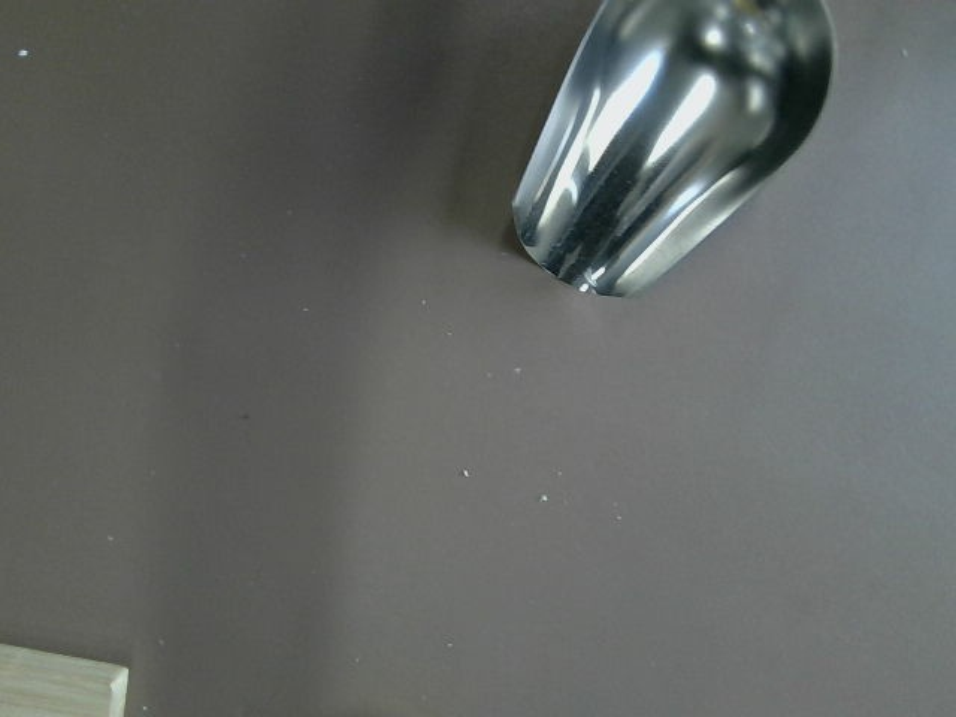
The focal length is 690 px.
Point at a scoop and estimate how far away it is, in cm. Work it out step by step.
Position in the image: (689, 97)
Edges: (563, 83), (768, 176)
Size in the image = √((768 − 563)² + (176 − 83)²) = 225 px
Physical size ≈ 9.4 cm
Distance from the camera = focal length × physical size ÷ size in the image = 690 × 9.4 ÷ 225 = 28.8 cm
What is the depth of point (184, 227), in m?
0.311
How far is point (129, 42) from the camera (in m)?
0.300
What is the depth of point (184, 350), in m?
0.318
